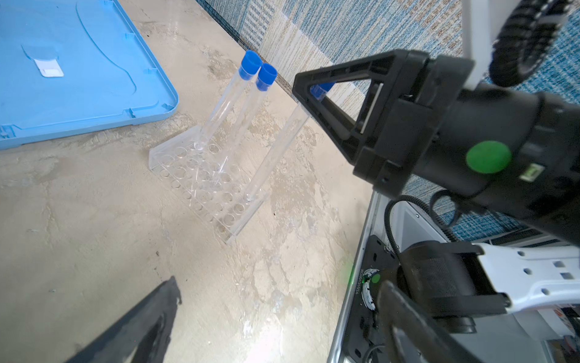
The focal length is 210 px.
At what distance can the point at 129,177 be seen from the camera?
0.751 ft

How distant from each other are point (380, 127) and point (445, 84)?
0.033 m

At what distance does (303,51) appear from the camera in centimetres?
49.7

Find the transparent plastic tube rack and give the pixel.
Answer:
[199,176]

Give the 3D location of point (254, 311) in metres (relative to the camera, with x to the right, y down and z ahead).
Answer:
(-0.041, 0.139, 0.238)

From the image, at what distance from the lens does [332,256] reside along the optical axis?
0.337 metres

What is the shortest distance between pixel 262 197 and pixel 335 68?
213 millimetres

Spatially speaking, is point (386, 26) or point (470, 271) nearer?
point (470, 271)

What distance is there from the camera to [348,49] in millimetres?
456

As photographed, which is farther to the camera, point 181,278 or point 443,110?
point 181,278

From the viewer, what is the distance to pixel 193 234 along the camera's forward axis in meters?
0.239

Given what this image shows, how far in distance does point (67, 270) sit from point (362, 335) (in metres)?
0.336

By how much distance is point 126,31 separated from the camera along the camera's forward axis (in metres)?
0.317

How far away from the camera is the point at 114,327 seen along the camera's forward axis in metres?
0.066

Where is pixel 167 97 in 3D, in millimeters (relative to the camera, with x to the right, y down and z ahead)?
(-189, -121, 302)

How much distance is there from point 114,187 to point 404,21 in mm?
528

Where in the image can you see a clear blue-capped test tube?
(276, 148)

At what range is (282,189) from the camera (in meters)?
0.348

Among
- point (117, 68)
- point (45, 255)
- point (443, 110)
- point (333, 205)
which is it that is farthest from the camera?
point (333, 205)

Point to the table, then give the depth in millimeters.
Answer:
(91, 205), 198 millimeters
